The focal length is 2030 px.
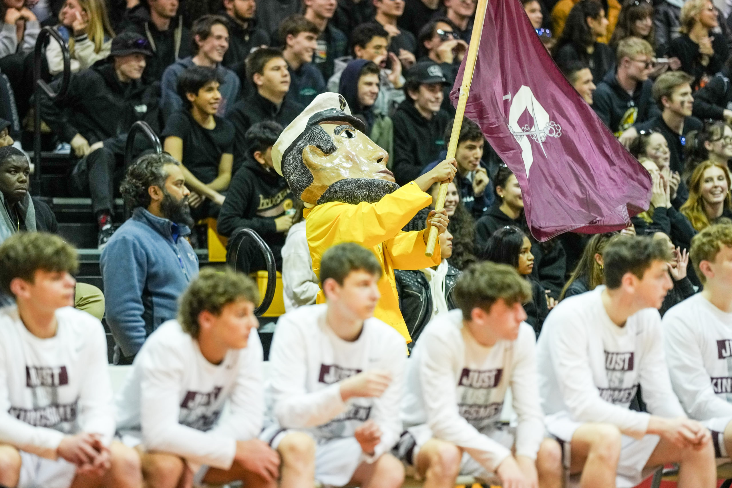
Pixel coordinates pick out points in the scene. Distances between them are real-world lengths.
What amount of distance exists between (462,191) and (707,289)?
5.19 meters

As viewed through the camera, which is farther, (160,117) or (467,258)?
(160,117)

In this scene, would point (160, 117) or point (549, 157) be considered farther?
point (160, 117)

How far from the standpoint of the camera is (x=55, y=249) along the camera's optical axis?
6.76 m

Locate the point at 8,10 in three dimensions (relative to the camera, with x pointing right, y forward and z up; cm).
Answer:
(-244, 1387, 159)

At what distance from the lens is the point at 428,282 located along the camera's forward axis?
11.1m

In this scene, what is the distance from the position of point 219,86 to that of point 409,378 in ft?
21.7

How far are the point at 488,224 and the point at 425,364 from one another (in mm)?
5411

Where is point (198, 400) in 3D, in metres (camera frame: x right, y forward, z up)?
(-0.57, 6.92, -0.53)

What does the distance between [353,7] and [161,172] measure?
7985 millimetres

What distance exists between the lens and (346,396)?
6.75m

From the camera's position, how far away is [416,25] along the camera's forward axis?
59.4ft

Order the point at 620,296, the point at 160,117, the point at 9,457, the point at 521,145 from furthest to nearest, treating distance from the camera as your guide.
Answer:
the point at 160,117 → the point at 521,145 → the point at 620,296 → the point at 9,457

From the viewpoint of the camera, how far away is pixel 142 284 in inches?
360

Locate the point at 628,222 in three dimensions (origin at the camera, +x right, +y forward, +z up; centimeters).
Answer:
(128, 995, 11)

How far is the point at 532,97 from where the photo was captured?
10055mm

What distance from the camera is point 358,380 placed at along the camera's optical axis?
6.73 meters

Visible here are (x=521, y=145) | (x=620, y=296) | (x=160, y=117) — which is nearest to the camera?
(x=620, y=296)

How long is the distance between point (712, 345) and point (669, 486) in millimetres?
1771

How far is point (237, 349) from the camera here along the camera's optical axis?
697cm

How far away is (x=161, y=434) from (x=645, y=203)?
165 inches

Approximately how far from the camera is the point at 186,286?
9.28 metres
